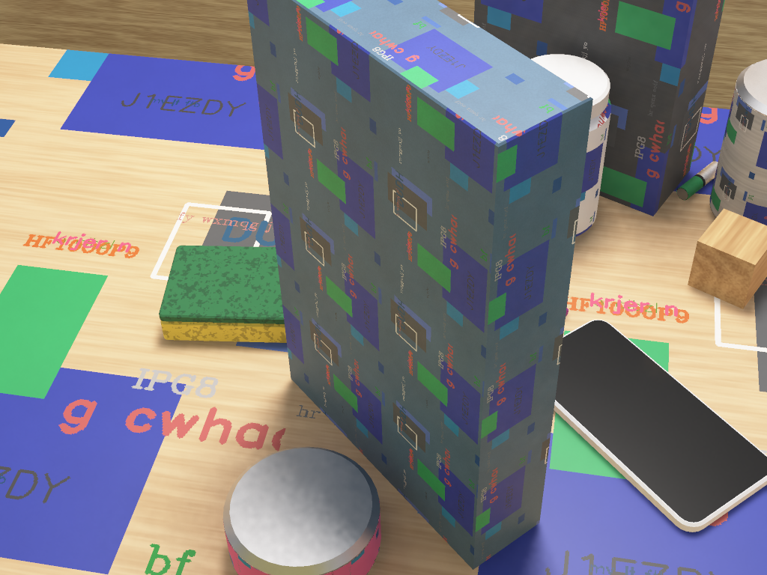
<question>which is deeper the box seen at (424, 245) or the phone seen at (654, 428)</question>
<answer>the phone</answer>
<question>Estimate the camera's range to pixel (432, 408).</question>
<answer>22.9 inches</answer>
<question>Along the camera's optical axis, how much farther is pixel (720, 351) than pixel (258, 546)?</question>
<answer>5.5 inches</answer>
